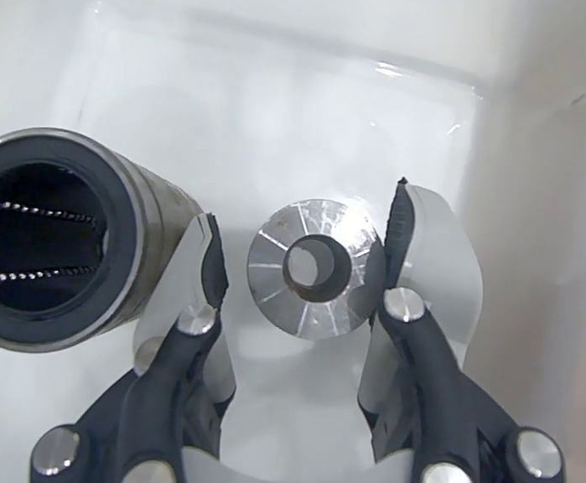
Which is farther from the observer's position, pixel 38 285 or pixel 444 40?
pixel 444 40

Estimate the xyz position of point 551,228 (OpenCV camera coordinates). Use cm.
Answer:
(7.2, -0.3, 10.6)

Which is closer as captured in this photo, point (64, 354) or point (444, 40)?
point (444, 40)

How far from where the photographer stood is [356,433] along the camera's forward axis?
0.525 feet

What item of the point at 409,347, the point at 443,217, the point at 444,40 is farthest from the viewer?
the point at 444,40

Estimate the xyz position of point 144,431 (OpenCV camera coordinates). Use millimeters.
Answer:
(-25, 32, 69)

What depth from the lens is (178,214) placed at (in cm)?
11.8

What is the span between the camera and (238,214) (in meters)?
0.163

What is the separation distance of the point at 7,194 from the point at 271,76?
0.341ft

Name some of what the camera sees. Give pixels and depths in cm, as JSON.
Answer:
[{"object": "small silver flanged bushing", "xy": [280, 245], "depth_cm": 10.9}, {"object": "steel linear bearing", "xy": [44, 234], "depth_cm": 11.3}]

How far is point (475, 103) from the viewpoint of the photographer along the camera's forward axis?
0.520 feet

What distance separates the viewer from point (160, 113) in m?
0.164

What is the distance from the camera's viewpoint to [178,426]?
0.072 metres

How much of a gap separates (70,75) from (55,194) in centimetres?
8.3

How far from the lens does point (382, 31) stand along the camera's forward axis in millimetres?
143

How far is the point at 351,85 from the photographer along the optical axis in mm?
162

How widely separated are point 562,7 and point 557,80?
0.068 feet

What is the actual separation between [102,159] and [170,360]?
0.048 m
